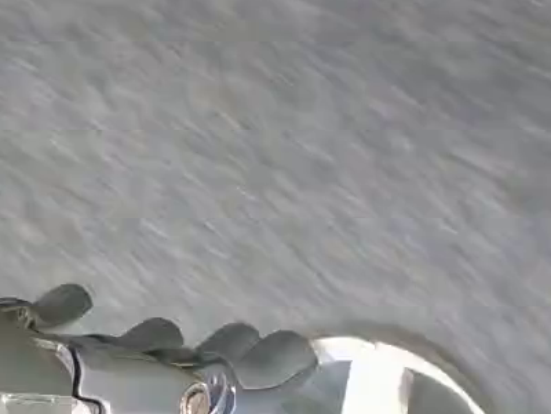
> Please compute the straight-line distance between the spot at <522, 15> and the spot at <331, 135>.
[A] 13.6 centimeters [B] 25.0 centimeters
B
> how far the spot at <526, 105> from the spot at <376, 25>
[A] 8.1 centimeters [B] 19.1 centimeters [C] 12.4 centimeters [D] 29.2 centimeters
B
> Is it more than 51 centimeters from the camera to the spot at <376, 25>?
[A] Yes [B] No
A
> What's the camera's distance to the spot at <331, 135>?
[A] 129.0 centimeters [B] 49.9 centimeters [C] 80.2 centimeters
C
